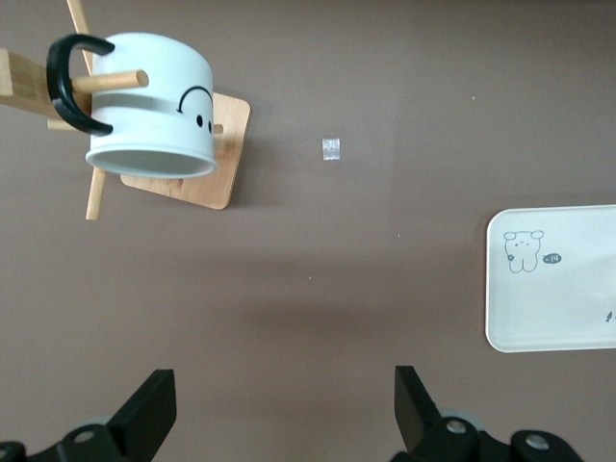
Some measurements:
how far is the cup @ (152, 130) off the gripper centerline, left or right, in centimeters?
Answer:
9.8 centimetres to the left
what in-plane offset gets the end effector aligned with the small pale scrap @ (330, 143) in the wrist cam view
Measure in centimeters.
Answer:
3.8 centimetres to the right; 16.1 centimetres up
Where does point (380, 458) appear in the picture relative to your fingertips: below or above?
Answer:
below
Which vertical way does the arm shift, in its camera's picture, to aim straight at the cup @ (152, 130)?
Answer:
up
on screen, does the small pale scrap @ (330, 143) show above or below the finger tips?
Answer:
above
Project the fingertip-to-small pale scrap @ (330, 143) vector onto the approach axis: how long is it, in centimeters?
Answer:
39.3 centimetres
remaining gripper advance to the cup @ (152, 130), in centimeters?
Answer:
10.0 centimetres
